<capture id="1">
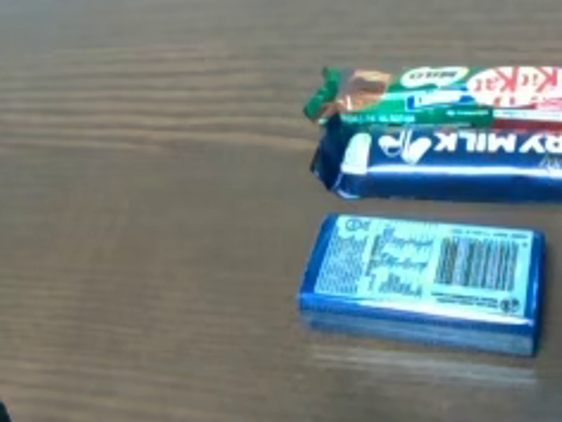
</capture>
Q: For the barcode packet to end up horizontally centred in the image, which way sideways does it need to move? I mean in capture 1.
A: left
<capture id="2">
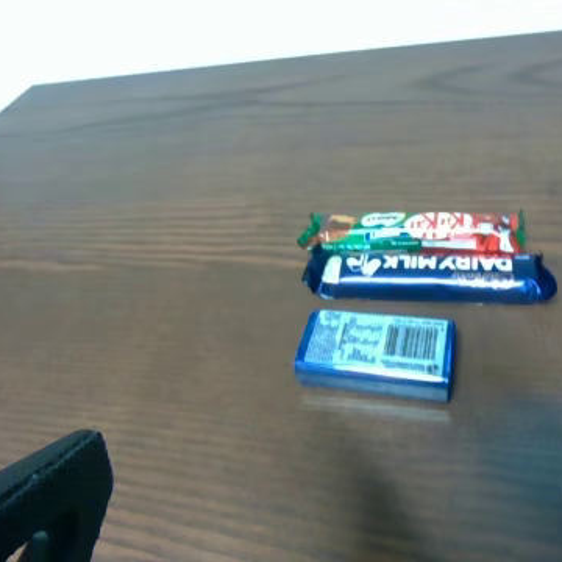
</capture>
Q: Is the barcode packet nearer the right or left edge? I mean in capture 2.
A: right
